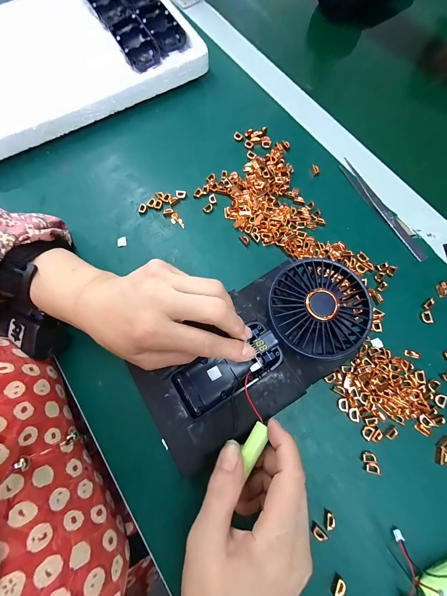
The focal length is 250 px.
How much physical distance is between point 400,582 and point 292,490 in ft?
0.504

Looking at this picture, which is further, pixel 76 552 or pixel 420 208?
pixel 420 208

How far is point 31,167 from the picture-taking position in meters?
0.330

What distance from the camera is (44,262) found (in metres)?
0.217

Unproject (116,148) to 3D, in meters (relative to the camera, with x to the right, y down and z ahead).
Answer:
(-0.140, -0.196, 0.334)

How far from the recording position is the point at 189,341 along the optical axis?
179 mm

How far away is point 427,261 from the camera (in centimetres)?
27.8

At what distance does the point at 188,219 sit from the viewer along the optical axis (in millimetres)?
301

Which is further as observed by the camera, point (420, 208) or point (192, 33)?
point (192, 33)

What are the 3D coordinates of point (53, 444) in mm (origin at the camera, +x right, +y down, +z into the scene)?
(-136, 117, 202)

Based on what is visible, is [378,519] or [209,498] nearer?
[209,498]

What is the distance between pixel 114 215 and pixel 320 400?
0.305 meters

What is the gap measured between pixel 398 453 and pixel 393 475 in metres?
0.019

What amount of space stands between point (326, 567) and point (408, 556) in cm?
6.6

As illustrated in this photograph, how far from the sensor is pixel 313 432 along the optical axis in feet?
0.790

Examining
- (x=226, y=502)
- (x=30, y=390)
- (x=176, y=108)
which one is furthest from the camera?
(x=176, y=108)

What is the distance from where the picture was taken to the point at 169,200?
30.3 centimetres

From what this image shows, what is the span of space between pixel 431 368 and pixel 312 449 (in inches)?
5.58

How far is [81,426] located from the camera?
10.37 inches

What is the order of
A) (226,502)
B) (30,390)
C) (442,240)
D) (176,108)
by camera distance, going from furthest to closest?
(176,108)
(442,240)
(30,390)
(226,502)

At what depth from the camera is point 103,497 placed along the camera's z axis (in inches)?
8.37

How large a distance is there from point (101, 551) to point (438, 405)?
308 mm

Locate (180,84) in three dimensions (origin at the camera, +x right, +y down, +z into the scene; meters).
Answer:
(-0.060, -0.299, 0.355)
